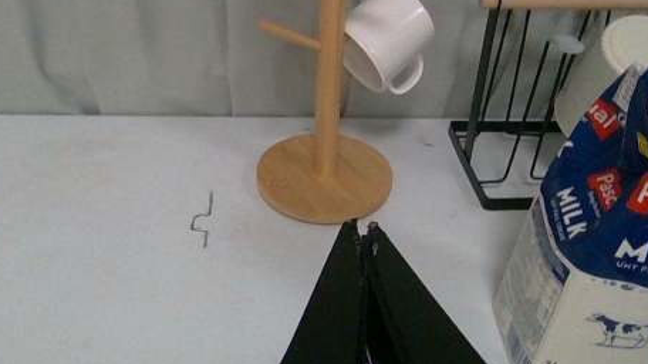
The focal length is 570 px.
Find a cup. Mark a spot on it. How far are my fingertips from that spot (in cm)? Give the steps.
Where the fingertips would meet: at (348, 226), depth: about 10.2 cm
Cup: at (388, 27), depth: about 46.1 cm
Forward = object depth - fingertip depth = 46.1 - 10.2 = 35.9 cm
Right of the fingertips: about 6.4 cm
Down from the fingertips: about -8.6 cm
Total distance = sqrt(forward^2 + right^2 + down^2) = sqrt(35.9^2 + 6.4^2 + (-8.6)^2) = 37.5 cm
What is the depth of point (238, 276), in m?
0.434
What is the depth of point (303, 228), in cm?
48.2
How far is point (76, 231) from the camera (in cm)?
47.5
